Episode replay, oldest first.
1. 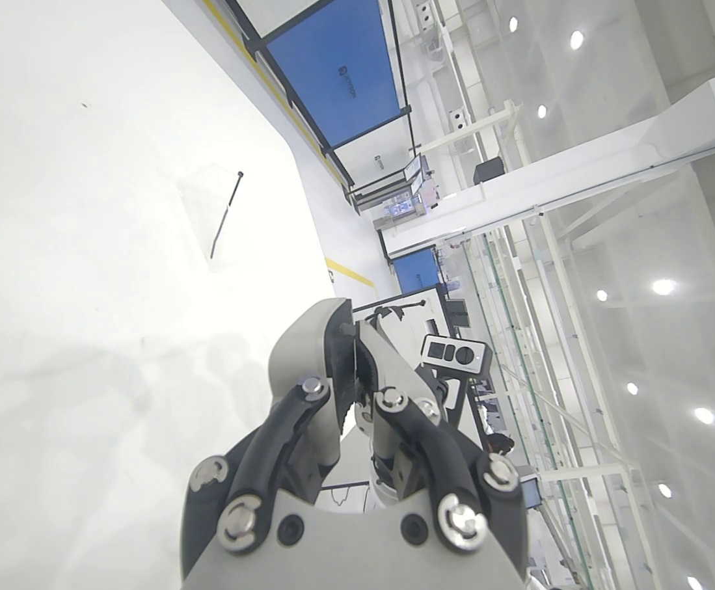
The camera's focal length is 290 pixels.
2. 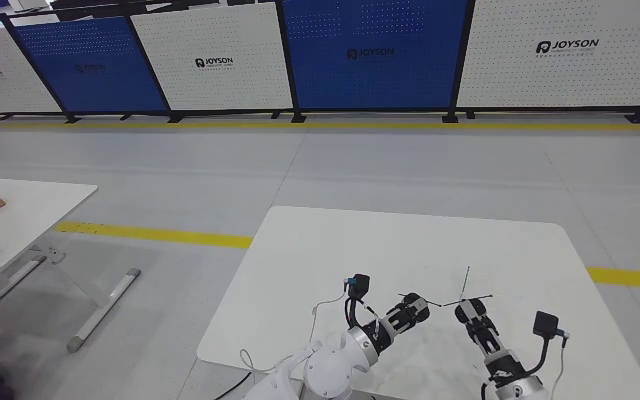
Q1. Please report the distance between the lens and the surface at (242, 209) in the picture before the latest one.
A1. Its depth is about 0.37m.

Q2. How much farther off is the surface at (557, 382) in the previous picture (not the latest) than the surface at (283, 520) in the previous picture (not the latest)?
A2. Approximately 4.22m.

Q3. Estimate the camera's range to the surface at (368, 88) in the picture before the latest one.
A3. 2.11m.

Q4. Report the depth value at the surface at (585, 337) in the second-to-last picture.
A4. The depth is 3.98m.

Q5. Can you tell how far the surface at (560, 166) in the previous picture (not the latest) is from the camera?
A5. Somewhere near 2.94m.

